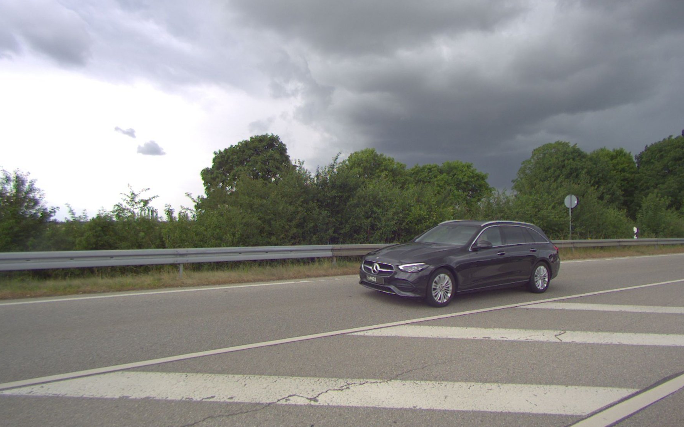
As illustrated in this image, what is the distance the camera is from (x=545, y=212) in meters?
17.4

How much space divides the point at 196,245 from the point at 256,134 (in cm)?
2515

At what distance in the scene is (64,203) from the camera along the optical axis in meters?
9.33

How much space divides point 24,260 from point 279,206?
20.2 ft

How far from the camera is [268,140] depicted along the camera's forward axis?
3412 cm

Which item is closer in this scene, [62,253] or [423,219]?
[62,253]

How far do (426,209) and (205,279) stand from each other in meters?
9.29

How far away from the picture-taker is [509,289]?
311 inches

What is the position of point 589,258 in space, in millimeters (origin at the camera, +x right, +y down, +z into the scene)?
(9548, 1653, 14705)

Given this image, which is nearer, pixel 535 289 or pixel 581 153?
pixel 535 289

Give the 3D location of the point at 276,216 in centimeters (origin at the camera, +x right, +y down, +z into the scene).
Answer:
(-207, 9, 1196)

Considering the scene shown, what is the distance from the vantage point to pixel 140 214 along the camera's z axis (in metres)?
10.2

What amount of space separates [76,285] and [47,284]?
631 millimetres

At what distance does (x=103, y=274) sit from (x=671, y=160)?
176ft

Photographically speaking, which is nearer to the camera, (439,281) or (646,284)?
(439,281)

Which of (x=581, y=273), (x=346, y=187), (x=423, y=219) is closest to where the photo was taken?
(x=581, y=273)

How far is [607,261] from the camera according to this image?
531 inches

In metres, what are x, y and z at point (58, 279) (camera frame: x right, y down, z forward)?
(-5.51, 1.24, 7.36)

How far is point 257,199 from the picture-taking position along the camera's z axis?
37.1ft

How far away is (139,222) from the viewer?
10133 mm

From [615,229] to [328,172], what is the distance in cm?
2000

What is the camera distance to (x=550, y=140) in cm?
5673

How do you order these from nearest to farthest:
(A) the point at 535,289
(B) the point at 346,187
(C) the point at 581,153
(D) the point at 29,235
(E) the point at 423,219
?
(A) the point at 535,289 → (D) the point at 29,235 → (B) the point at 346,187 → (E) the point at 423,219 → (C) the point at 581,153
